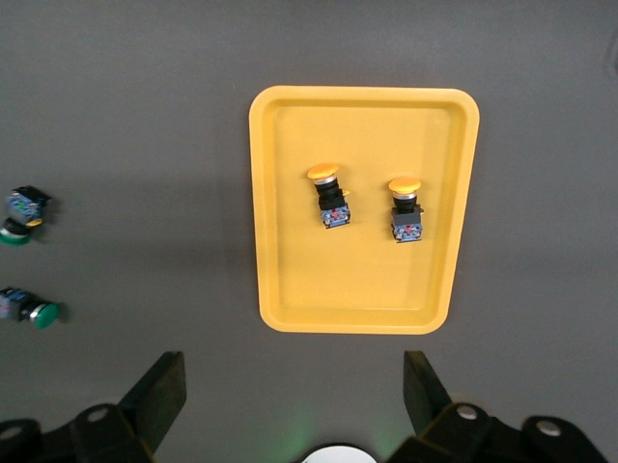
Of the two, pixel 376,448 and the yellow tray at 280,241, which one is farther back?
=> pixel 376,448
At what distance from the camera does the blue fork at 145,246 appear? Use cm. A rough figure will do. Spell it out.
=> not found
